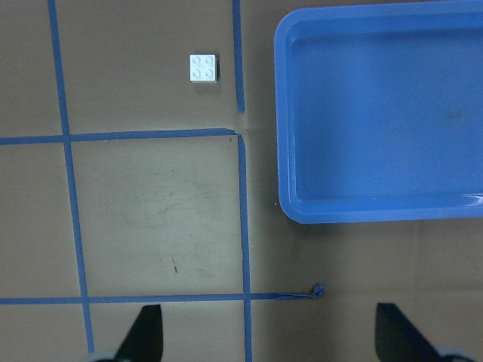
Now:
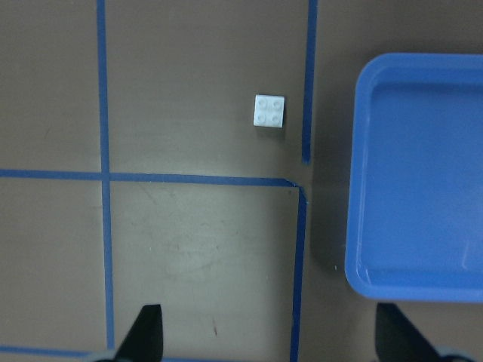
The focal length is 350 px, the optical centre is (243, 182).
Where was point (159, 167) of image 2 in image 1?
[113, 126]
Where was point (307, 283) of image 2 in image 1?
[252, 219]
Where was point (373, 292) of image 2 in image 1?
[307, 219]
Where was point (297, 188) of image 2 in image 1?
[236, 135]
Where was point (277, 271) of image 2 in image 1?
[225, 211]
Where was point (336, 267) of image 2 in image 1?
[275, 203]
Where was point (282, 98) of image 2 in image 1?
[213, 55]
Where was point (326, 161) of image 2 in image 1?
[258, 109]
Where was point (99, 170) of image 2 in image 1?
[60, 133]
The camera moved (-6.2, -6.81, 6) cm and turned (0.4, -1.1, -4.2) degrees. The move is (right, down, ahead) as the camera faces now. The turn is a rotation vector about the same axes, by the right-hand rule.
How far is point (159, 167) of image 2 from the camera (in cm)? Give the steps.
Same point in image 1: (113, 126)
Lens distortion: small
Without the rotation = (113, 126) rotated by (-0.4, 1.1, 4.2) degrees = (125, 120)
Parallax in y = 120 - 167 = -47 px
Pixels from centre = 120 - 182 = -62 px
Depth = (focal length * move down - pixels from centre * move ahead) / parallax = (350 * (-6.81) - (-62) * 6) / (-47) = (-2383.5 - (-372)) / (-47) = -2011.5 / (-47) = 42.8 cm
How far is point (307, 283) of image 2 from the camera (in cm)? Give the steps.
Same point in image 1: (252, 219)
Lens distortion: small
Without the rotation = (252, 219) rotated by (-0.4, 1.1, 4.2) degrees = (256, 222)
Parallax in y = 222 - 283 = -61 px
Pixels from centre = 222 - 182 = 40 px
Depth = (focal length * move down - pixels from centre * move ahead) / parallax = (350 * (-6.81) - 40 * 6) / (-61) = (-2383.5 - 240) / (-61) = -2623.5 / (-61) = 43.0 cm
